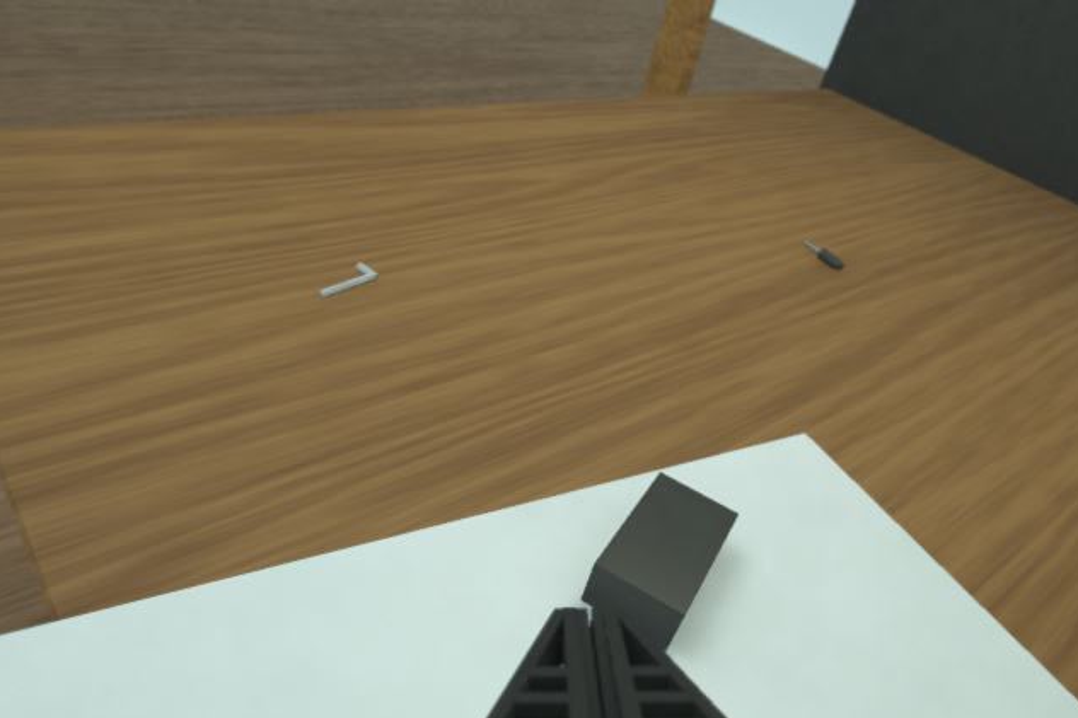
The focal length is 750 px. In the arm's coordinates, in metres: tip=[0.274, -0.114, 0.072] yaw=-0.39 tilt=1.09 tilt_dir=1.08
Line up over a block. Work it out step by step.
Block: pixel (660, 556)
Going straight down, the gripper lands: below the picture
Gap right in the picture ~ 0.054 m
Gap up in the picture ~ 0.093 m
Picture right, in the arm's axes = (cos(yaw), sin(yaw)) = (cos(-0.39), sin(-0.39)) = (0.925, -0.380)
Picture up, in the arm's axes = (-sin(yaw), cos(yaw)) = (0.380, 0.925)
Move = gap right * picture right + gap up * picture up = 0.054 * (0.925, -0.380) + 0.093 * (0.380, 0.925) = (0.085, 0.066) m
Goal = tip + move = (0.274, -0.114) + (0.085, 0.066) = (0.359, -0.048) m
Distance to move = sqrt(0.085**2 + 0.066**2) = 0.108 m
Lined up to begin with (within 0.02 m)? 0.108 >= 0.02, so no
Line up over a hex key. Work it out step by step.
Hex key: pixel (352, 283)
Going straight down, the gripper lands: below the picture
Gap right in the picture ~ -0.100 m
Gap up in the picture ~ 0.285 m
Picture right, in the arm's axes = (cos(yaw), sin(yaw)) = (cos(-0.39), sin(-0.39)) = (0.925, -0.380)
Picture up, in the arm's axes = (-sin(yaw), cos(yaw)) = (0.380, 0.925)
Move = gap right * picture right + gap up * picture up = -0.100 * (0.925, -0.380) + 0.285 * (0.380, 0.925) = (0.016, 0.302) m
Goal = tip + move = (0.274, -0.114) + (0.016, 0.302) = (0.290, 0.188) m
Distance to move = sqrt(0.016**2 + 0.302**2) = 0.302 m
Lined up to begin with (within 0.02 m)? 0.302 >= 0.02, so no
